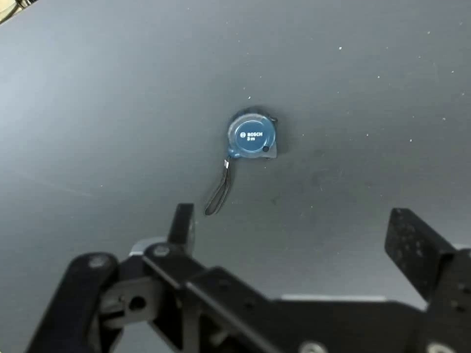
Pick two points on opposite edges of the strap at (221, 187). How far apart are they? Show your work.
Real size ≈ 8.1 cm
Edge pixels: (210, 215), (231, 164)
Size in pixels = sqrt((231 - 210)^2 + (215 - 164)^2) = 55 px
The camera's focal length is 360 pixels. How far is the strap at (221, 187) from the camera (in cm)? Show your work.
Depth = focal length * real size / size in pixels = 360 * 8.1 / 55 = 53.0 cm
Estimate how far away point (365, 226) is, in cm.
51.4
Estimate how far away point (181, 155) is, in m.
0.48
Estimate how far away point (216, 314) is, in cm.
8.4
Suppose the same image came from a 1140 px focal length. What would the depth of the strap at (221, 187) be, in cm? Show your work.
Depth = focal length * real size / size in pixels = 1140 * 8.1 / 55 = 167.9 cm
